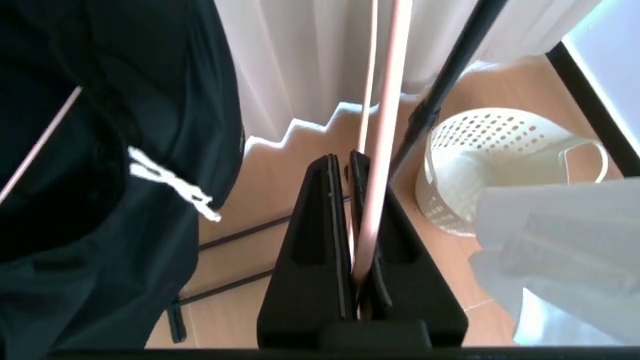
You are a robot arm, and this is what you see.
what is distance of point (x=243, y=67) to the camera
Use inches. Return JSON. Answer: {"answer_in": 32}
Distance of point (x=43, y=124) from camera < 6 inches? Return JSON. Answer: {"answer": false}
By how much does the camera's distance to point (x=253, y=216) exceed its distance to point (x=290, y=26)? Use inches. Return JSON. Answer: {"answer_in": 18}
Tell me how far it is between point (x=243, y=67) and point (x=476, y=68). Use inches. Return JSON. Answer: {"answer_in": 41}
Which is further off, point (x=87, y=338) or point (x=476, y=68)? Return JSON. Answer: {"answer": "point (x=476, y=68)"}
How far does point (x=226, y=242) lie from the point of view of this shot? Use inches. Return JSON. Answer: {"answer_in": 48}
